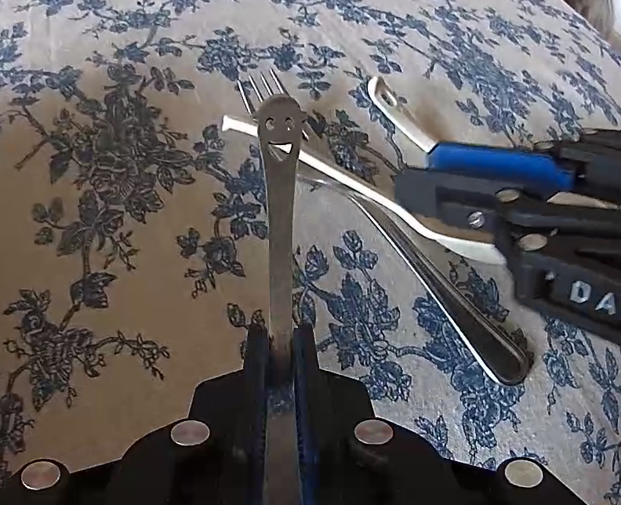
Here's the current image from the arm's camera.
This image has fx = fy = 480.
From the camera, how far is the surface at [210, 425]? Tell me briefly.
Estimated at 3.3 inches.
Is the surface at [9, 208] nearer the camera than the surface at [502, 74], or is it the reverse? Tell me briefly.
The surface at [9, 208].
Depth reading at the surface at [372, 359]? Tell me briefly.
Around 6.9 inches.
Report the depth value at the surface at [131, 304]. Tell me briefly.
Looks like 6.6 inches.
